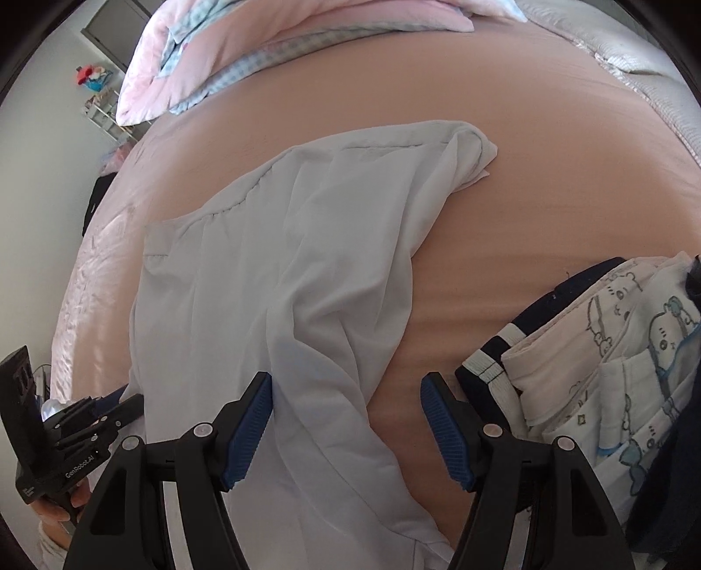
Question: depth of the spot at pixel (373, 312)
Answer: Approximately 12.8 cm

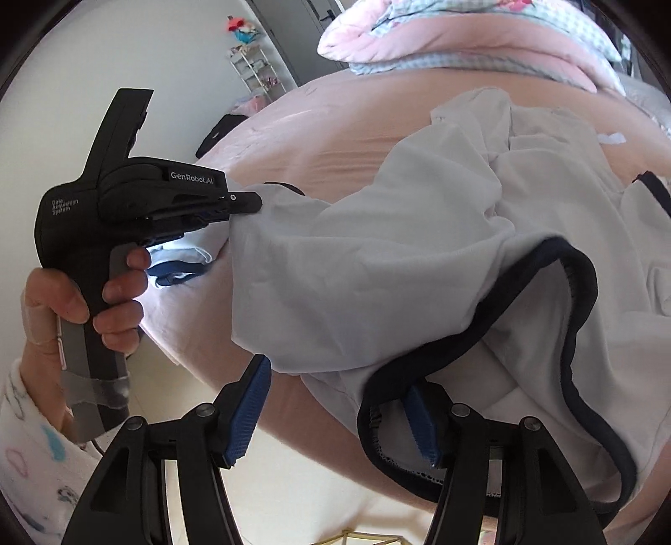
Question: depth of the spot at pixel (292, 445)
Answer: Approximately 12.8 cm

